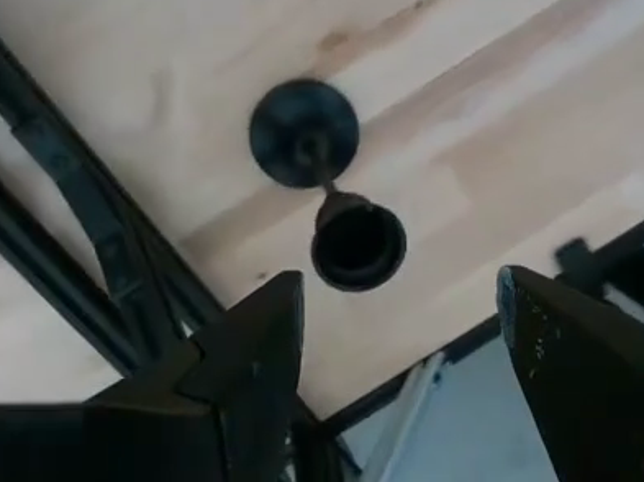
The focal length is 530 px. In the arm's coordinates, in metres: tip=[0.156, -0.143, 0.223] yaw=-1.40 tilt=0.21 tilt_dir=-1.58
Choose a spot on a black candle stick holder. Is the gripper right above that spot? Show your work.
Black candle stick holder: at (305, 122)
Spot straight below the gripper: (286, 85)
Offset right in the picture ≈ 0.010 m
Offset up in the picture ≈ -0.022 m
Picture right, in the arm's axes = (cos(yaw), sin(yaw)) = (cos(-1.40), sin(-1.40)) = (0.170, -0.985)
Picture up, in the arm's axes = (-sin(yaw), cos(yaw)) = (0.985, 0.170)
Move = offset right · picture right + offset up · picture up = 0.010 · (0.170, -0.985) + (-0.022) · (0.985, 0.170) = (-0.020, -0.014) m
Goal = tip + move = (0.156, -0.143) + (-0.020, -0.014) = (0.136, -0.157) m
Length of the move = √((-0.020)² + (-0.014)²) = 0.024 m
Lined up (within 0.02 m)? 0.024 ≥ 0.02, so no
